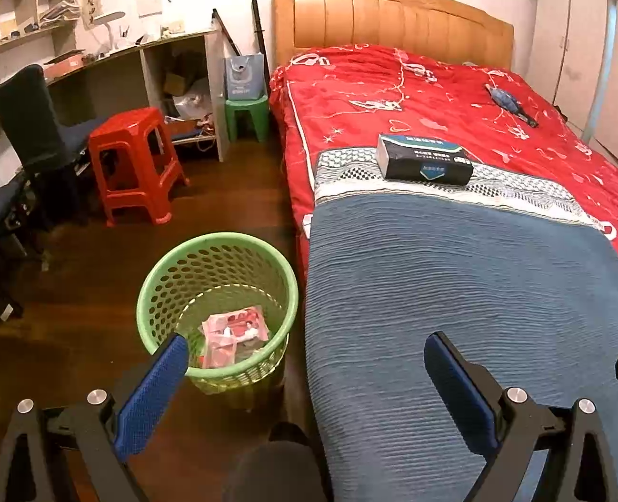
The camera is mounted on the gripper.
Please tell me the depth of the spot at 331,377 as seen from the camera. -> Approximately 26.9 centimeters
What's the camera's distance to the spot at 79,326? -> Approximately 79.7 centimeters
Camera distance of the spot at 375,370? -> Approximately 25.8 centimeters
How do the spot at 318,309 and the spot at 237,178 compare, which is closer to the camera? -> The spot at 318,309
From where this photo was taken, how far away is the spot at 548,246? -> Approximately 37.2 centimeters
Report the depth value at the spot at 250,40. -> Approximately 149.0 centimeters
